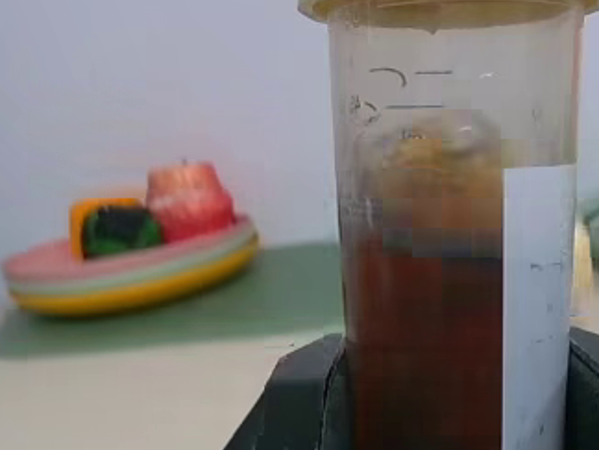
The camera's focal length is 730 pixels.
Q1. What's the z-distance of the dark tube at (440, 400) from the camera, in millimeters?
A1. From the lens, the dark tube at (440, 400) is about 73 mm away.

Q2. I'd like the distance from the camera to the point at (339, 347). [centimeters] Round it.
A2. Along the camera's viewing axis, the point at (339, 347) is 9 cm out.

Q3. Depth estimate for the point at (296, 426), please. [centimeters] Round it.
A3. Seen from the camera, the point at (296, 426) lies at a depth of 7 cm.

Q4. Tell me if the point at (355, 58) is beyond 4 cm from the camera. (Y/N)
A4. Y

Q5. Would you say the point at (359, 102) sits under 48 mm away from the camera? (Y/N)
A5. N

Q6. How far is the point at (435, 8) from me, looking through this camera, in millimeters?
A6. The camera is separated from the point at (435, 8) by 70 mm.

